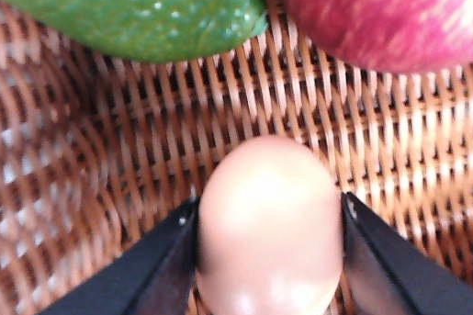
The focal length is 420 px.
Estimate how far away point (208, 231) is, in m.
0.11
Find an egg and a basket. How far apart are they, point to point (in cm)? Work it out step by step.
Egg: at (271, 250), depth ~ 10.3 cm
Basket: at (91, 142), depth ~ 13.4 cm
Difference in the image plane ~ 6.3 cm
Depth difference = 13.4 - 10.3 = 3.1 cm
Distance = sqrt(difference in the image plane**2 + depth difference**2) = sqrt(6.3**2 + 3.1**2) = 7.0 cm
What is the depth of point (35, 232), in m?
0.11
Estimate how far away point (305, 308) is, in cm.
10.7
